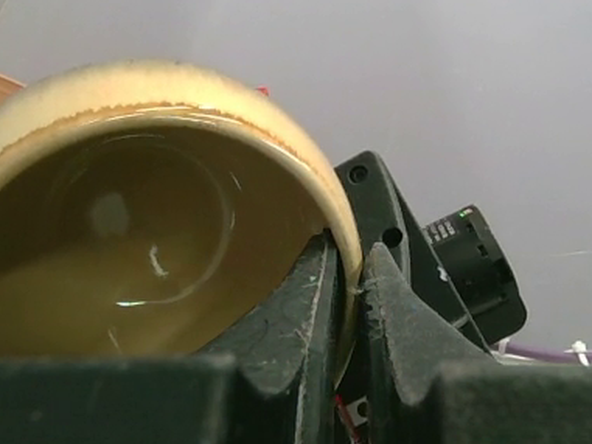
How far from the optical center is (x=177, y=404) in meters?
0.035

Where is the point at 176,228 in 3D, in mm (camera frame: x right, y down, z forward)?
(-32, 2, 170)

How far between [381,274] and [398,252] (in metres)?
0.110

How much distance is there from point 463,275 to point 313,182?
0.674 feet

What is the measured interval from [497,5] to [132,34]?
420 millimetres

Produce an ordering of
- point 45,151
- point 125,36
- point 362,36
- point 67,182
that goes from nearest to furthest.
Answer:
point 45,151 → point 67,182 → point 362,36 → point 125,36

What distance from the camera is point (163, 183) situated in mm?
164

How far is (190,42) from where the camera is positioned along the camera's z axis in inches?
27.87

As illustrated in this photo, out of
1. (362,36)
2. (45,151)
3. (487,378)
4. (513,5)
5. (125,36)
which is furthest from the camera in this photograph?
(125,36)

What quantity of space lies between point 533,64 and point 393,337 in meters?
0.594

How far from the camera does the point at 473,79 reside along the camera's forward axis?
2.047 ft

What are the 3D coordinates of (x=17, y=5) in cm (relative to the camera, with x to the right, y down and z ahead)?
(-33.8, -26.5, 75.8)

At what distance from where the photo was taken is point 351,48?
654 mm

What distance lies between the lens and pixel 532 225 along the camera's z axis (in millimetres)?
642

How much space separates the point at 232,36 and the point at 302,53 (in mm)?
85

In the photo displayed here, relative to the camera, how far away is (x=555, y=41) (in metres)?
0.592

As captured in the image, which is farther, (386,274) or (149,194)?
(149,194)

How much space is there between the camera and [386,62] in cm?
64.6

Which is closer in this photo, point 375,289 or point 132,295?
point 375,289

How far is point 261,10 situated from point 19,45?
31.4cm

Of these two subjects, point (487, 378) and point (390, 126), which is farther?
point (390, 126)

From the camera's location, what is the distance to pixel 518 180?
634 millimetres

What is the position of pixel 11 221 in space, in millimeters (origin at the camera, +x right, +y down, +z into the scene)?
(-65, 0, 147)
